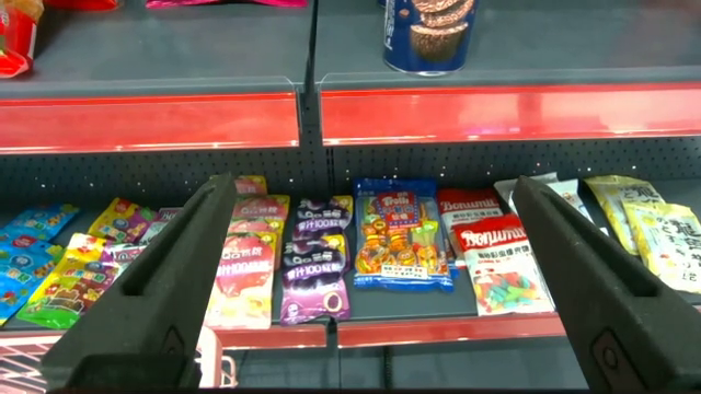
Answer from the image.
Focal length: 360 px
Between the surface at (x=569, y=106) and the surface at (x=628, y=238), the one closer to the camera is the surface at (x=569, y=106).
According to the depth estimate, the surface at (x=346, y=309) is 22 inches from the camera.
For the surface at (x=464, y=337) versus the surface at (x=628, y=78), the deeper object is the surface at (x=464, y=337).
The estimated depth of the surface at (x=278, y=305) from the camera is 23 inches.
